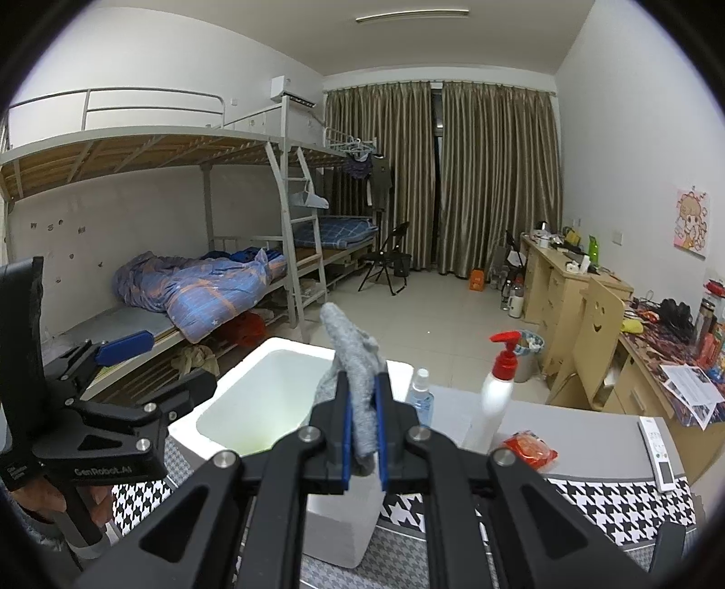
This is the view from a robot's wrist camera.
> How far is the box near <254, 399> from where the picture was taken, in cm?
26cm
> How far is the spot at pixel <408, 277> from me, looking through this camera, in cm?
342cm
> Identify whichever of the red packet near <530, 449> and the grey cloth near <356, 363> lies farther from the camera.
the red packet
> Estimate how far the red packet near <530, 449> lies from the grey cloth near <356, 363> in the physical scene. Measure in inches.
13in
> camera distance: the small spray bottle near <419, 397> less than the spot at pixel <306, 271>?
yes
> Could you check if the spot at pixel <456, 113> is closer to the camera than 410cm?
yes
